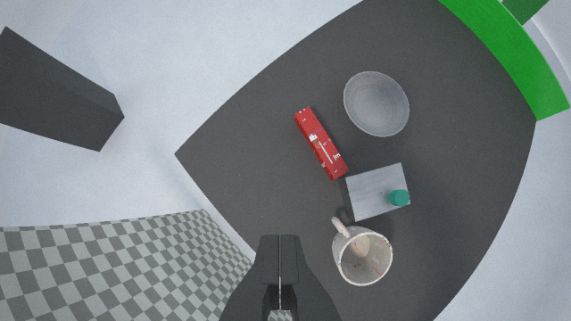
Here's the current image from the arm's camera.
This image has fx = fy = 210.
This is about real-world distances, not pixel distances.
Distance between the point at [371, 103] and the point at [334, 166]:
174 millimeters
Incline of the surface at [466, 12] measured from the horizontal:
90 deg
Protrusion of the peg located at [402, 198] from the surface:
26 millimeters
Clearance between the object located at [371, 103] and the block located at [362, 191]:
55 millimeters
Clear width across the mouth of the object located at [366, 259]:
84 millimeters
